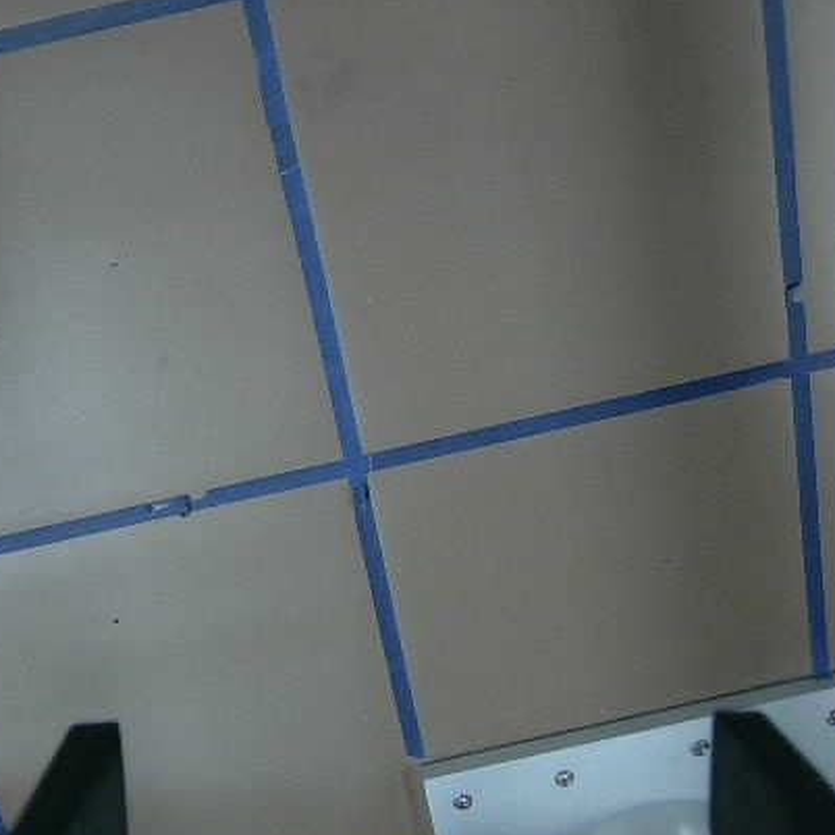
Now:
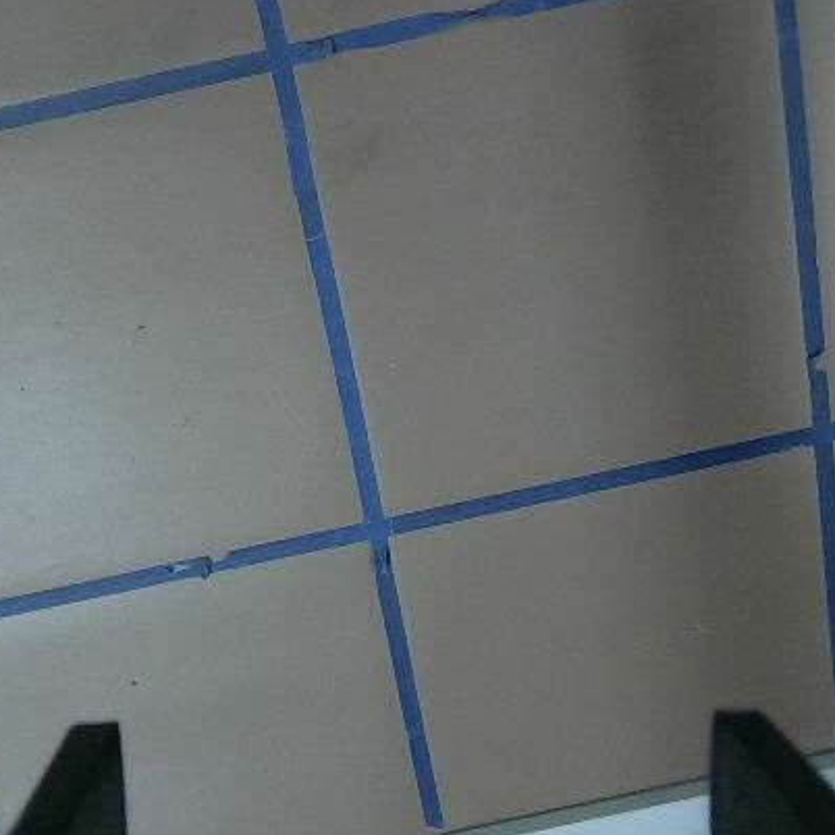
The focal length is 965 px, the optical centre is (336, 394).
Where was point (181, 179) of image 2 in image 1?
[151, 112]
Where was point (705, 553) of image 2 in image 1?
[682, 486]
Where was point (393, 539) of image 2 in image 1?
[372, 475]
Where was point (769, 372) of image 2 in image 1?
[747, 305]
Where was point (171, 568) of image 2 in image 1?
[150, 507]
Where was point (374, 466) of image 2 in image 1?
[352, 403]
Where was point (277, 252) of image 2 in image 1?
[250, 186]
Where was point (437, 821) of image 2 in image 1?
[418, 751]
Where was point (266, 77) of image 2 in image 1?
[236, 5]
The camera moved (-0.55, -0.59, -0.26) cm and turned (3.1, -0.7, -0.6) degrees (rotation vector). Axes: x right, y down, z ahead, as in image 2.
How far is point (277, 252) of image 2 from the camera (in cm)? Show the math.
In image 1: (250, 186)
Lens distortion: small
With the camera's turn undone = (250, 186) rotated by (-3.1, 0.7, 0.6) degrees = (265, 239)
Parallax in y = 239 - 252 = -13 px
Pixels from centre = 239 - 394 = -155 px
Depth = (focal length × move down - pixels from centre × move ahead) / parallax = (965 × (-0.59) - (-155) × (-0.26)) / (-13) = (-569.35 - 40.3) / (-13) = -609.65 / (-13) = 46.9 cm
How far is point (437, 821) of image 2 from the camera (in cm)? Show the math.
In image 1: (418, 751)
Lens distortion: small
With the camera's turn undone = (418, 751) rotated by (-3.1, 0.7, 0.6) degrees = (428, 813)
Parallax in x = 428 - 437 = -9 px, too small to triangulate
Depth ≈ 55.1 cm
